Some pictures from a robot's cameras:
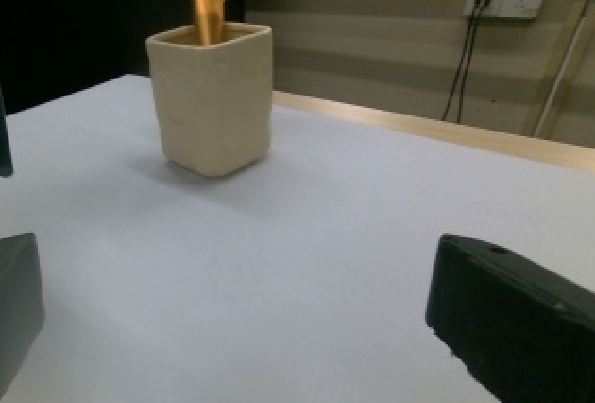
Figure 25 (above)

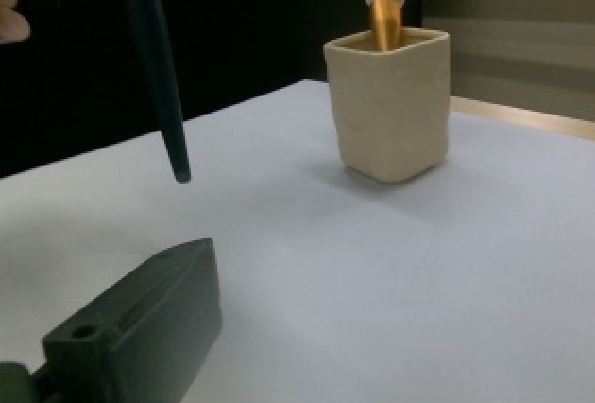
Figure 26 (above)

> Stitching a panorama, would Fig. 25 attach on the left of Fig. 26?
no
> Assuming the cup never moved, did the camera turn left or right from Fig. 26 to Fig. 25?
right
